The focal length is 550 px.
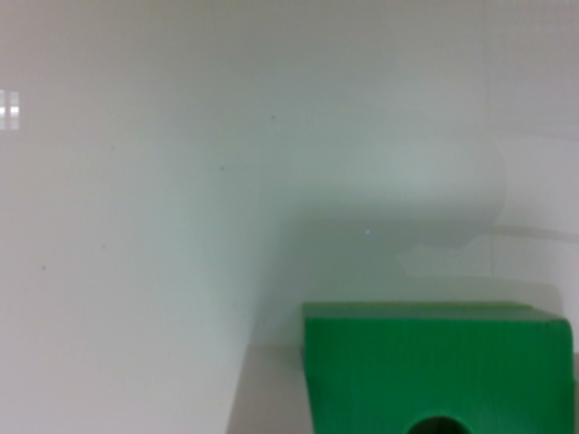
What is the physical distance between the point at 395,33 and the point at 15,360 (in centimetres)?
13.5

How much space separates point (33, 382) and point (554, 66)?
0.16 meters

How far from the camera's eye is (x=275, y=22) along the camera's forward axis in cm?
15.1

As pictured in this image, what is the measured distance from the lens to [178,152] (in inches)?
5.93

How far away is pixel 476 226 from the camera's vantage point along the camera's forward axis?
0.15 meters

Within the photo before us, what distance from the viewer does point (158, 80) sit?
0.494 ft

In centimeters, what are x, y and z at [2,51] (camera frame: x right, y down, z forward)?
(-7.7, -4.4, 15.1)

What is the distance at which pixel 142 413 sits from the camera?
15.0cm

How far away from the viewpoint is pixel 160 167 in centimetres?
15.1

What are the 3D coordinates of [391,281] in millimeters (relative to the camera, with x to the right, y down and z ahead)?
(28, 18, 151)

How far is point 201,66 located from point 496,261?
0.314 ft

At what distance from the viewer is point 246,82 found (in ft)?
0.49

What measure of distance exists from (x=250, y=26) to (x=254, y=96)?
19 millimetres

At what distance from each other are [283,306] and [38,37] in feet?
0.32

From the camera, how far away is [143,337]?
15.0 centimetres

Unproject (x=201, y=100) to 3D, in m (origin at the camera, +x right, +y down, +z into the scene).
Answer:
(-0.024, -0.031, 0.151)

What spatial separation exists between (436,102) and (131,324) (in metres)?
0.10

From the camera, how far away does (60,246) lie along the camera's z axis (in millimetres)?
150
